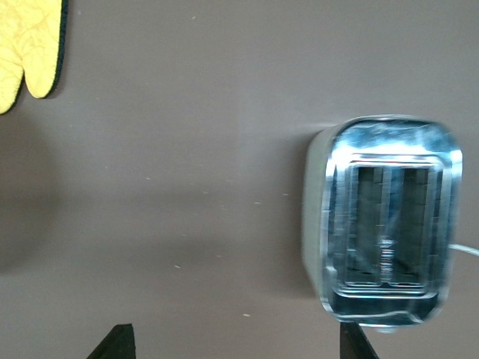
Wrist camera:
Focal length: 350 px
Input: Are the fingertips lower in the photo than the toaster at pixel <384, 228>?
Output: Yes.
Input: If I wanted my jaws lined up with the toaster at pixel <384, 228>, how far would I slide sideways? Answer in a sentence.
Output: I need to move sideways to line up with the toaster at pixel <384, 228>, and the move is 15.6 centimetres to the right.
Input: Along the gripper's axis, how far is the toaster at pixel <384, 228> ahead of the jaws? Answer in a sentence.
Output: The approach-axis offset between the TCP and the toaster at pixel <384, 228> is 23.7 centimetres.
